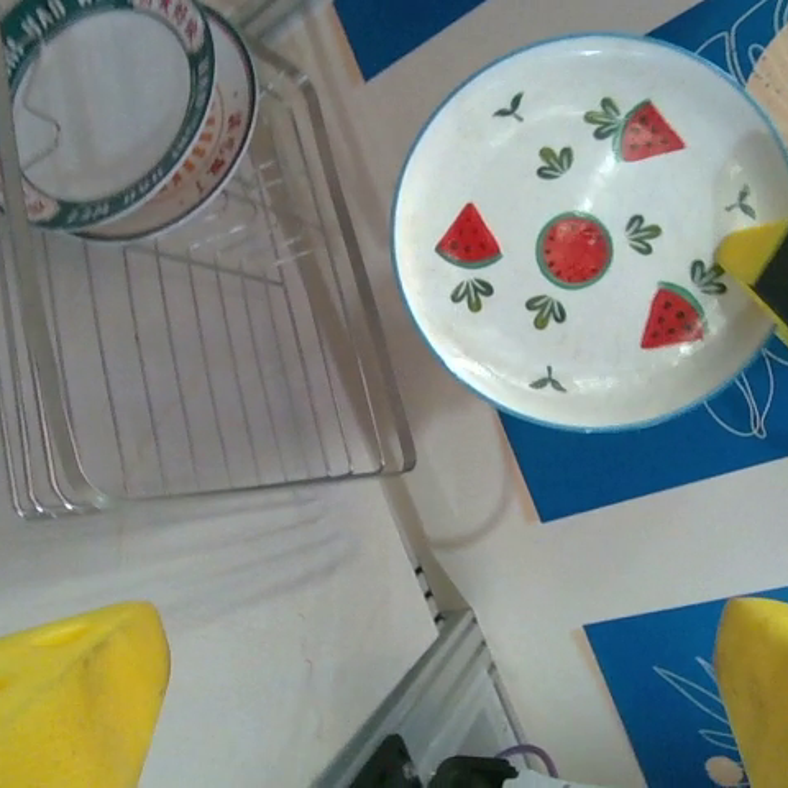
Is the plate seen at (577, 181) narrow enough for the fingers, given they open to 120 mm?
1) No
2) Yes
1
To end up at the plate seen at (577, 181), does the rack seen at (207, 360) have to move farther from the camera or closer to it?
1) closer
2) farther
1
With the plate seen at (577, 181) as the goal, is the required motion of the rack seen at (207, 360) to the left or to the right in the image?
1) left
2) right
2
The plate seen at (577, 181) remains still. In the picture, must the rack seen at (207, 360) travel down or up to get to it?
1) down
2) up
2
